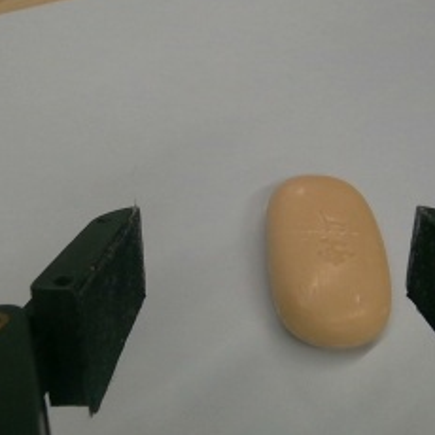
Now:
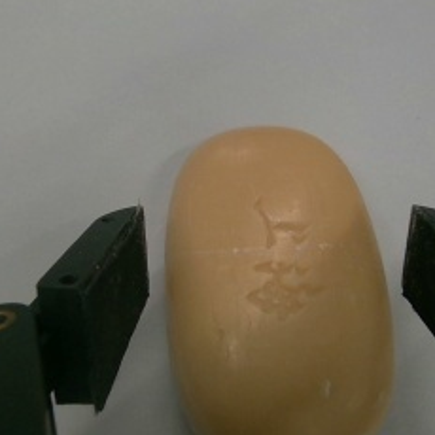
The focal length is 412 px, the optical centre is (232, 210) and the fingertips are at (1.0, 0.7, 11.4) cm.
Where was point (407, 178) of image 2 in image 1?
[406, 207]
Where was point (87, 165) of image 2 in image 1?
[204, 190]
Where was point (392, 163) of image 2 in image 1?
[395, 201]
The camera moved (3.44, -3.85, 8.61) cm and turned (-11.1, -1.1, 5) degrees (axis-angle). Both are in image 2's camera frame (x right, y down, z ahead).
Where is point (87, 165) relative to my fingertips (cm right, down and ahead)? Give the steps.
In image 1: (204, 190)
Lens distortion: small
Without the rotation = (204, 190) rotated by (11.1, 1.1, -5) degrees = (206, 111)
Parallax in x = 206 - 87 = 119 px
Pixels from centre = 206 - 232 = -26 px
Depth = (focal length * move right - pixels from centre * move ahead) / parallax = (412 * 3.44 - (-26) * 8.61) / 119 = (1417.28 - (-223.86)) / 119 = 1641.14 / 119 = 13.8 cm
Right of the camera = (x - centre x) * depth / focal length = (87 - 232) * 13.8 / 412 = -4.9 cm
Down from the camera = (y - centre y) * depth / focal length = (165 - 210) * 13.8 / 412 = -1.5 cm
Offset = (right, down, depth) - fingertips = (-4.9, -1.5, 13.8) - (1.0, 0.7, 11.4) = (-5.9, -2.2, 2.4) cm
If I closed now, would that point be between the fingertips? no
